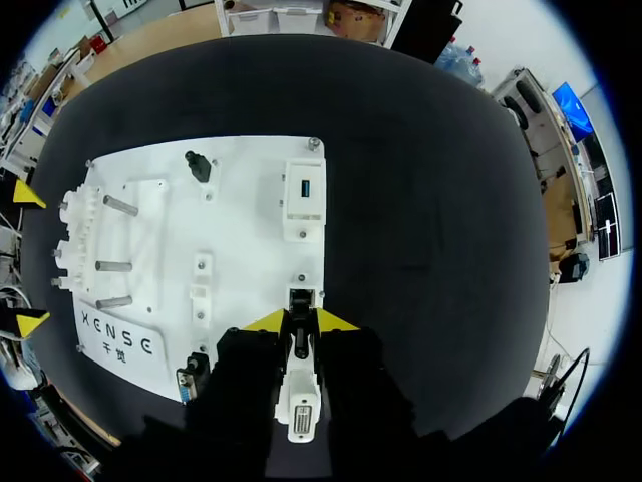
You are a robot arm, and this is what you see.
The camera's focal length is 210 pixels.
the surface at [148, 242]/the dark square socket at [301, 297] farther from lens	surface at [148, 242]
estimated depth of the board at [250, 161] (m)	0.161
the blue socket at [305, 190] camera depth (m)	0.140
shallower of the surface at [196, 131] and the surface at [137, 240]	surface at [137, 240]
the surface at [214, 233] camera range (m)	0.150
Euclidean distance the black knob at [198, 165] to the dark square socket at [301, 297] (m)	0.110
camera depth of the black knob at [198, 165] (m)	0.124
